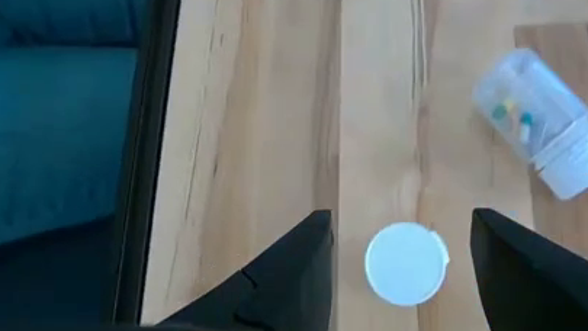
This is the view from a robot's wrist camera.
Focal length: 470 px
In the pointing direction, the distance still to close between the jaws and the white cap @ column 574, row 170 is 3.1 inches.
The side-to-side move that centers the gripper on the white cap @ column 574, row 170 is 2.9 inches right.
